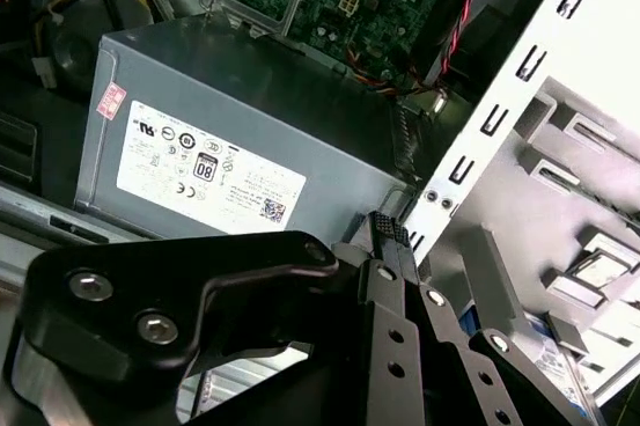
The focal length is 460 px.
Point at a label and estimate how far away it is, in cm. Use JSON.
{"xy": [178, 167], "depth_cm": 20.1}
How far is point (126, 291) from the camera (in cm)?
7.5
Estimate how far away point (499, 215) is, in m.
0.375
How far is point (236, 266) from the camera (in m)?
0.095
